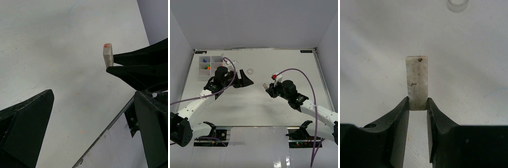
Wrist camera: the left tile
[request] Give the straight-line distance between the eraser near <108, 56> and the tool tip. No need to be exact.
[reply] 101 mm from the fingertips.
